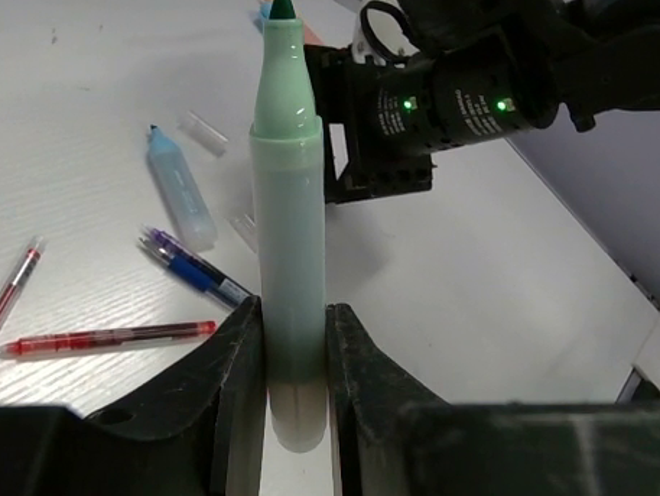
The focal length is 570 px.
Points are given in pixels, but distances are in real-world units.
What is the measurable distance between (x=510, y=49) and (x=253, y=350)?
0.236 metres

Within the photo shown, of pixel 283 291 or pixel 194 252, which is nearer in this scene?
pixel 283 291

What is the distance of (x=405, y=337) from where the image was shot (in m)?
0.434

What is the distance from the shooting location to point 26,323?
301mm

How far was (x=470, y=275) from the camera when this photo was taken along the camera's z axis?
0.515 metres

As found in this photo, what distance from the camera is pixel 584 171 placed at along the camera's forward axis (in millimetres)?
719

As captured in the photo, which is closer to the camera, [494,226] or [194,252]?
[194,252]

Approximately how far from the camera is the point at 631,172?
684 mm

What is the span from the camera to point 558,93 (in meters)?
0.280

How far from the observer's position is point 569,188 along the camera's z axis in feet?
2.415

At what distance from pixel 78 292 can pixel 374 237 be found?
0.243 m

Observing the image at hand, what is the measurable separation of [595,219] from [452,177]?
10.04 inches

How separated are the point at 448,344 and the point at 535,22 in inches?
10.27

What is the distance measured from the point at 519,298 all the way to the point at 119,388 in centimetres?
37.3

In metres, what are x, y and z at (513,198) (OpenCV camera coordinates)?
(0.204, -0.054, 0.631)

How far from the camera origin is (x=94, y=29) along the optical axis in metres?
0.448

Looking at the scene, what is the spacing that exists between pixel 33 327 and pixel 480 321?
346 millimetres

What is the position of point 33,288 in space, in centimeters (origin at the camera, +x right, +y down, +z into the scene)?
(-16.6, 2.3, 31.2)

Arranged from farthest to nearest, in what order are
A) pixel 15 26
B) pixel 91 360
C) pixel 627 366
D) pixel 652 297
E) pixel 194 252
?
pixel 652 297 > pixel 627 366 > pixel 15 26 > pixel 194 252 > pixel 91 360

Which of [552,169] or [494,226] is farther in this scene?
[552,169]

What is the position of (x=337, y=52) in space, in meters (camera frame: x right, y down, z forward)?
(0.004, -0.121, 0.352)

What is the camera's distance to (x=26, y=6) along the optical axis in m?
0.425

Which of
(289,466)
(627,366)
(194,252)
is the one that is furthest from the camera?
(627,366)
